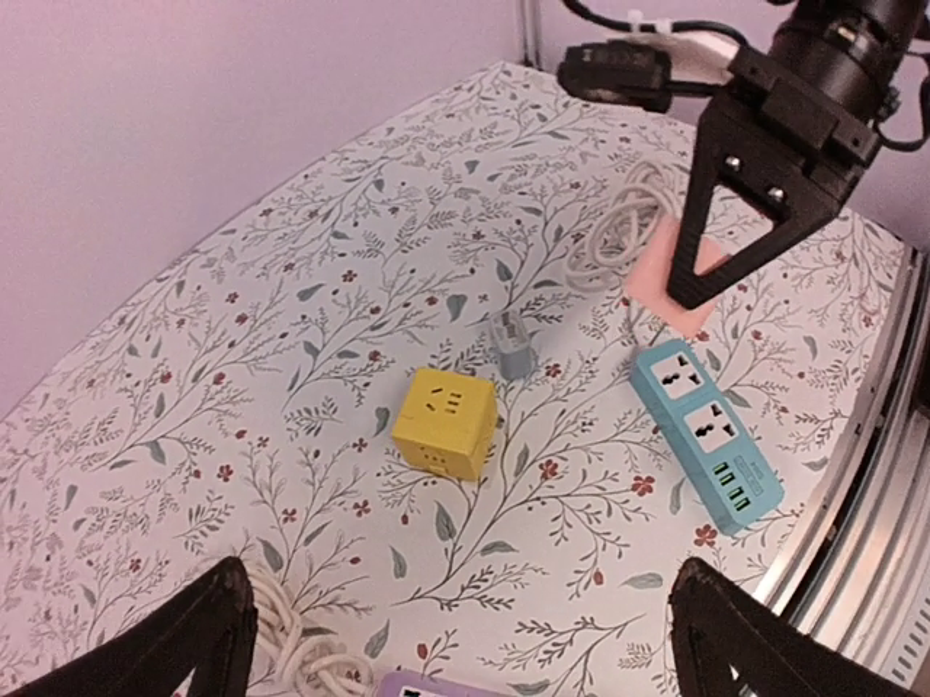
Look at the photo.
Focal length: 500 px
Nudging the teal power strip sideways with fingers on its right side in the camera's view: away from the gripper or toward the gripper?
1: away from the gripper
2: toward the gripper
2
For a person standing where the camera is and facing the same way, which hand, right or left, is nearer to the teal power strip?
1: right
2: left
1
